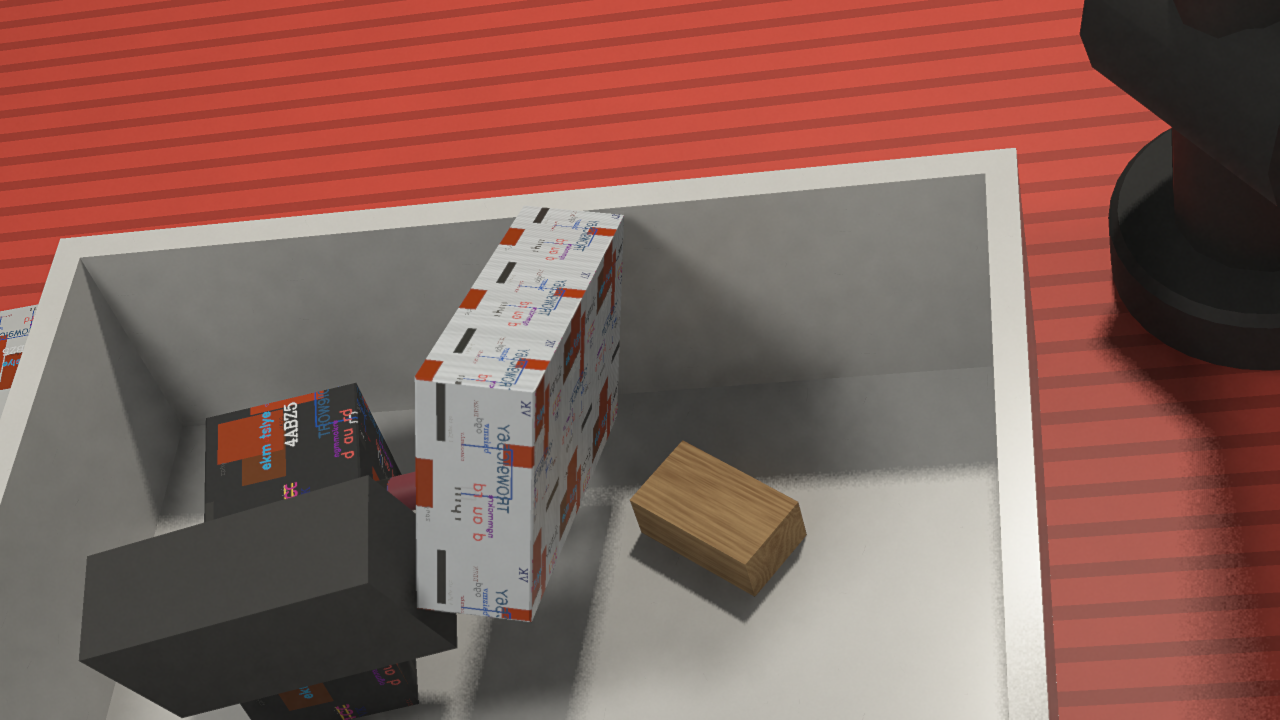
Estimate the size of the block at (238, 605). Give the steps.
Physical span ≈ 12.2 cm
Opposite edges: (80, 646), (415, 561)
Apparent span = √((415 - 80)² + (646 - 561)²) = 346 px
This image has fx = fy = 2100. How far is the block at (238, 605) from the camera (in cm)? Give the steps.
Depth = focal length × physical span / apparent span = 2100 × 12.2 / 346 = 74.0 cm
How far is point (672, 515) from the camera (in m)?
0.849
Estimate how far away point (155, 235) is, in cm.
87.9
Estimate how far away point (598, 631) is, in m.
0.849
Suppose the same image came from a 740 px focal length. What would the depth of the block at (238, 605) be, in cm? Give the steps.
Depth = focal length × physical span / apparent span = 740 × 12.2 / 346 = 26.1 cm
